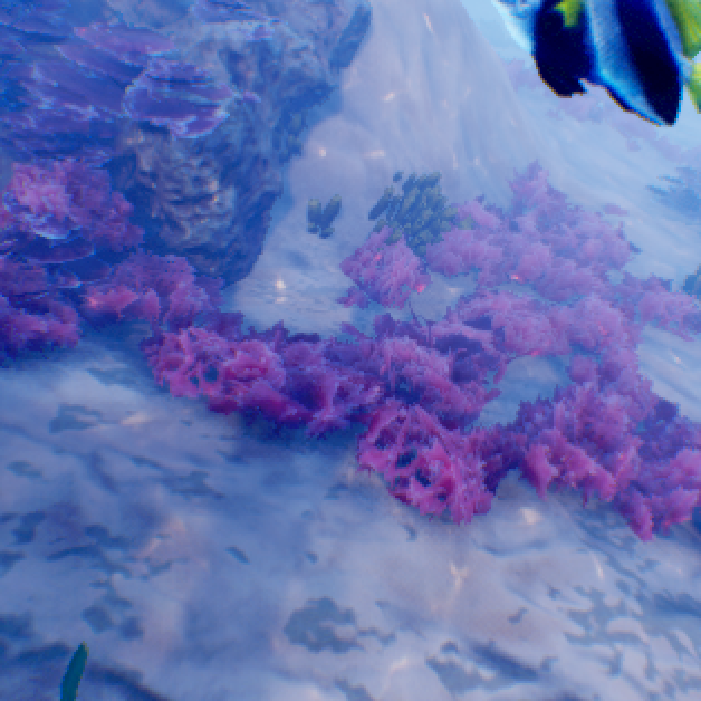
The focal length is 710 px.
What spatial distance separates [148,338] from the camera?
6.32 meters

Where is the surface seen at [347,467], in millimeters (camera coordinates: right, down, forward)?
(3, 830, 5348)

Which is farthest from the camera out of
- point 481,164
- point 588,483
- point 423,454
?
point 481,164

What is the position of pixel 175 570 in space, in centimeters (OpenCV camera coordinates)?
(-89, 113, 397)

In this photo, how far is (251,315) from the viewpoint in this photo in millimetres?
7914

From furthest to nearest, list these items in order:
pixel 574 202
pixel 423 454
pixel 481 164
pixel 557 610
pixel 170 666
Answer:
pixel 574 202
pixel 481 164
pixel 423 454
pixel 557 610
pixel 170 666

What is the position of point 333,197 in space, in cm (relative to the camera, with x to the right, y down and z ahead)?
(-19, -207, 943)

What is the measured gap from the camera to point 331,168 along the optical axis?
10.3m

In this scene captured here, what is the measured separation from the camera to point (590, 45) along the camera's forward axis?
2004mm

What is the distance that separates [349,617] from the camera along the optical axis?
4.18 m

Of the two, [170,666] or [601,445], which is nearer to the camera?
[170,666]

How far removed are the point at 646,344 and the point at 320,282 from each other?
4.65 meters

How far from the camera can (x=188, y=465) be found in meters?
4.79

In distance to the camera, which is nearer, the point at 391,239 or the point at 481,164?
the point at 391,239

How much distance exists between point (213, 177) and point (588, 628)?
526cm

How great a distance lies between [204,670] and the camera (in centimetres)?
357

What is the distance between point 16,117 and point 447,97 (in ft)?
22.6

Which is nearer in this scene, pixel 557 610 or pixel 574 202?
pixel 557 610

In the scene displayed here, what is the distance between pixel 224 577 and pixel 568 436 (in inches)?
128

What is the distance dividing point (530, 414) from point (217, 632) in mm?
3555

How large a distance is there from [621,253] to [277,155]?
6230 millimetres

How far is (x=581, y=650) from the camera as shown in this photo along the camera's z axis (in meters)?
4.42

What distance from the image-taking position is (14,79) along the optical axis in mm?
7290
